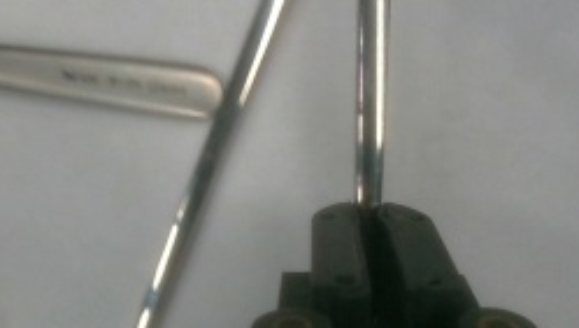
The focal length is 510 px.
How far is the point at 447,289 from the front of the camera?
0.070 m

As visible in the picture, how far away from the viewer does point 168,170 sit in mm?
132

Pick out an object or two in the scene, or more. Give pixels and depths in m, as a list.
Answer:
- flat metal cutlery handle [63, 75]: 0.133 m

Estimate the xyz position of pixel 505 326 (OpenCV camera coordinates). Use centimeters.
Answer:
(2.9, 2.2, 6.5)

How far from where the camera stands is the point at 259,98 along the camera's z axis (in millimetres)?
131

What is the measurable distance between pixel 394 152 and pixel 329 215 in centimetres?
3.8

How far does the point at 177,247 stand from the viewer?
0.431ft

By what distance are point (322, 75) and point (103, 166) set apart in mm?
60

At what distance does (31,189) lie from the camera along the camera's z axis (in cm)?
13.3

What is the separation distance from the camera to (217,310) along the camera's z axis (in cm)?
13.0

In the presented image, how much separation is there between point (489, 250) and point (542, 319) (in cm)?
2.4

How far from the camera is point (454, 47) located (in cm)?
12.9

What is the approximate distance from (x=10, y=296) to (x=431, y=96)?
0.120m

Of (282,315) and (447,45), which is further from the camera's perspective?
(447,45)

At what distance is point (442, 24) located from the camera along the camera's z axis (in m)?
0.130

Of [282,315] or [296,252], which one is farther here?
[296,252]

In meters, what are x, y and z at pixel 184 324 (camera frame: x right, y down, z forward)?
(-0.027, 0.042, 0.131)
